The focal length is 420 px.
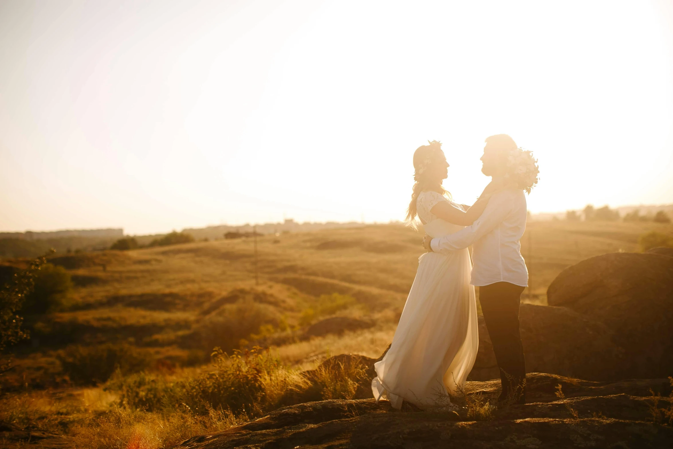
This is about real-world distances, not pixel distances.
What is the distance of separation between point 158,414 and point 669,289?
812 centimetres

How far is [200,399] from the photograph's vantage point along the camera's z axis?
6828 mm

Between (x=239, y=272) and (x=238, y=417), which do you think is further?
(x=239, y=272)

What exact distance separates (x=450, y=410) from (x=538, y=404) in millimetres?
761

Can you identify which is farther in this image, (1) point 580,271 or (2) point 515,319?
(1) point 580,271

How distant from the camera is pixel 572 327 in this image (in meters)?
6.16

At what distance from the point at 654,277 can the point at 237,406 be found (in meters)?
6.76

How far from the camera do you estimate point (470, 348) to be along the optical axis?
4699mm

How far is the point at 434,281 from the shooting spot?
4.48m

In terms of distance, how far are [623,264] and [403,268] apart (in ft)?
165

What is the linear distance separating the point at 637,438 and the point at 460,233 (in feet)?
6.70

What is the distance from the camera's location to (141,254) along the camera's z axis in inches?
2901

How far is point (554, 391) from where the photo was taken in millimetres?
4262

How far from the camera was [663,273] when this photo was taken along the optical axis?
6703 millimetres

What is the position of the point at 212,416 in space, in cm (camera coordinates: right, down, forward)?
(-148, 229, 508)

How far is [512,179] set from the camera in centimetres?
402

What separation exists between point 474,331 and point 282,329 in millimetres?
28702

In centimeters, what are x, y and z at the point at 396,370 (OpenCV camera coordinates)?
(62, 151, 440)

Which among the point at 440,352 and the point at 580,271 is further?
the point at 580,271

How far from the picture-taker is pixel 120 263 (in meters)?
64.1

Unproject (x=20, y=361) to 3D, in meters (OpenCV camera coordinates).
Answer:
(-20.43, 8.86, 27.44)

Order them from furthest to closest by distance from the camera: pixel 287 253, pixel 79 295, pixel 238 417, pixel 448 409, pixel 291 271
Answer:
pixel 287 253 → pixel 291 271 → pixel 79 295 → pixel 238 417 → pixel 448 409

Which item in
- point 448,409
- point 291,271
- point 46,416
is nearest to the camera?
point 448,409
